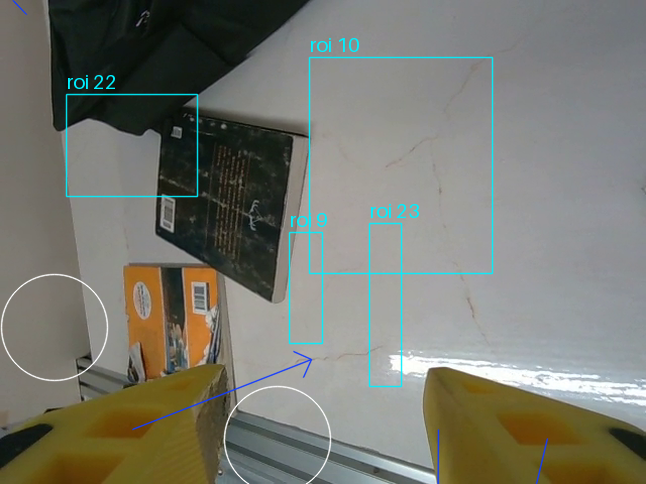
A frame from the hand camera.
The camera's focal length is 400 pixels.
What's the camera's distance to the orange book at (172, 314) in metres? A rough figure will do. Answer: I'd say 0.47 m.
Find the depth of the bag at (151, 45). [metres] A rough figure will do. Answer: It's roughly 0.30 m from the lens.
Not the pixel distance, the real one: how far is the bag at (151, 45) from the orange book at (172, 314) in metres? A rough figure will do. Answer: I'd say 0.29 m.
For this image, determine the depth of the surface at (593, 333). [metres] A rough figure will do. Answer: The depth is 0.21 m.
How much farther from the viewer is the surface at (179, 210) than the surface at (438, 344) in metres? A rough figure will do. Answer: Depth difference is 0.17 m.
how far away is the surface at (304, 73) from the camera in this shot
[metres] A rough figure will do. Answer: I'd estimate 0.32 m.
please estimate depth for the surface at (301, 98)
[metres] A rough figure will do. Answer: About 0.32 m from the camera.
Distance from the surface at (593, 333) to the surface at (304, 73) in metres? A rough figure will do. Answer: Approximately 0.27 m.
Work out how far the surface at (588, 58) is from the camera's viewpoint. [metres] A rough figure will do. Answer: Around 0.20 m.
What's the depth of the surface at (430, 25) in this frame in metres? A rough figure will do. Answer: It's 0.25 m away.
